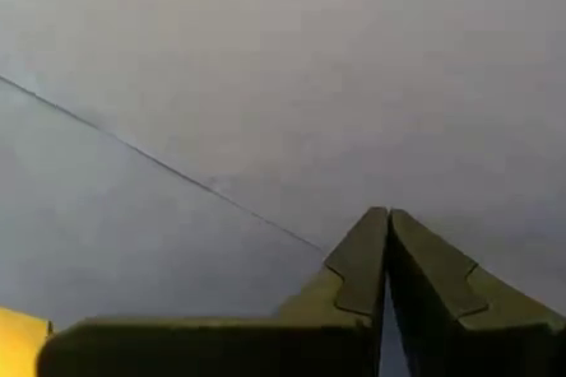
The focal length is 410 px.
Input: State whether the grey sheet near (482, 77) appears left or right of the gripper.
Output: Right
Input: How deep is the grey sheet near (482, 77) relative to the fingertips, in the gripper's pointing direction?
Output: ~1.0cm
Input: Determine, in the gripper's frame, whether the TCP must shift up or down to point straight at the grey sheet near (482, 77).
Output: Up
